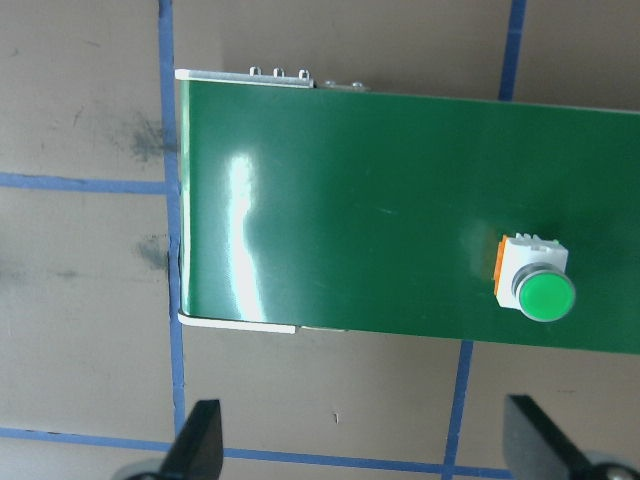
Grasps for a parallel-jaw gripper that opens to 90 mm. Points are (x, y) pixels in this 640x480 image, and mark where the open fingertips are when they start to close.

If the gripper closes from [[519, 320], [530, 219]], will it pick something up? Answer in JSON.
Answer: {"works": true}

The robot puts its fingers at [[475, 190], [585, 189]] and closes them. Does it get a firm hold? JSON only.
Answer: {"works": false, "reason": "misses"}

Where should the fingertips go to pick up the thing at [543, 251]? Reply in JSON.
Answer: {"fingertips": [[480, 269], [570, 273]]}

